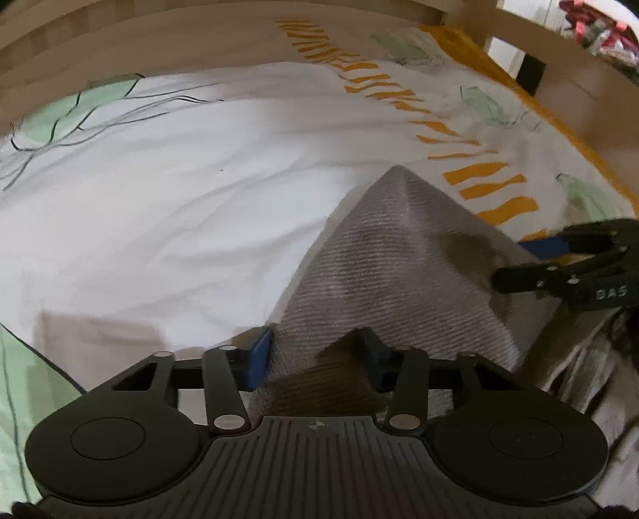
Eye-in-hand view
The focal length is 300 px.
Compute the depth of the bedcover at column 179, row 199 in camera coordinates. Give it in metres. about 0.183 metres
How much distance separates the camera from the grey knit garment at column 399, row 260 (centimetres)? about 16.7 centimetres
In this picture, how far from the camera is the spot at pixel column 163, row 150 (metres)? about 0.195 metres
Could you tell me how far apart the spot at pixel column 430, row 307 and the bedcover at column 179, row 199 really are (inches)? about 6.7 inches
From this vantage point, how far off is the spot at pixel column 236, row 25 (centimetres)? about 43.9 centimetres
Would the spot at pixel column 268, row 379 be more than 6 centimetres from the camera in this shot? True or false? true
